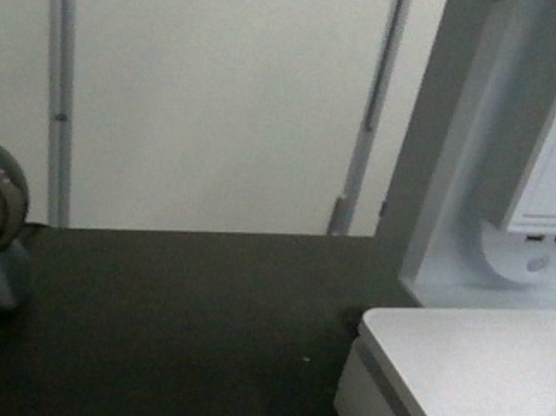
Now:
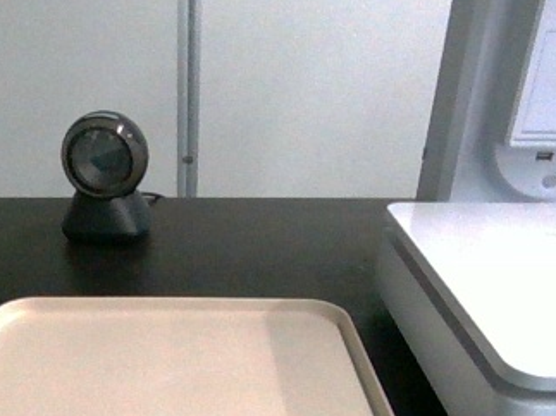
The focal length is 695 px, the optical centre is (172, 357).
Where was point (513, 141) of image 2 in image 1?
[511, 226]
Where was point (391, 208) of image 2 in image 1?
[367, 318]
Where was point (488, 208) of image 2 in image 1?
[485, 322]
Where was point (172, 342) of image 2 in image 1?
out of view
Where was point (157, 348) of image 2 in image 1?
out of view
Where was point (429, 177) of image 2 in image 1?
[388, 241]
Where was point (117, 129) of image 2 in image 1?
out of view
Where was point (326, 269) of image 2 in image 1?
[265, 364]
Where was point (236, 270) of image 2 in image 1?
[151, 367]
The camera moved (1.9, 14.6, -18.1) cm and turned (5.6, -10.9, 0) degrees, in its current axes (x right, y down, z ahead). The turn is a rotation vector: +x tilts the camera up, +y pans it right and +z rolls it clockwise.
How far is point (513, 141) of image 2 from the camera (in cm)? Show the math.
Match in image 1: (511, 226)
Lens distortion: small
With the camera's turn undone = (511, 226) rotated by (-5.6, 10.9, 0) degrees = (687, 284)
Parallax in x = 687 - 513 = 174 px
Pixels from centre = 687 - 172 = 515 px
Depth = (focal length · move right - pixels from centre · move ahead) / parallax = (695 · 1.9 - 515 · (-18.1)) / 174 = (1320.5 - (-9321.5)) / 174 = 10642 / 174 = 61.2 cm
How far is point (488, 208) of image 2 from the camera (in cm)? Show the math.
Match in image 1: (485, 322)
Lens distortion: small
With the camera's turn undone = (485, 322) rotated by (-5.6, 10.9, 0) degrees = (661, 390)
Parallax in y = 390 - 208 = 182 px
Pixels from centre = 390 - 357 = 33 px
Depth = (focal length · move down - pixels from centre · move ahead) / parallax = (695 · 14.6 - 33 · (-18.1)) / 182 = (10147 - (-597.3)) / 182 = 10744.3 / 182 = 59.0 cm
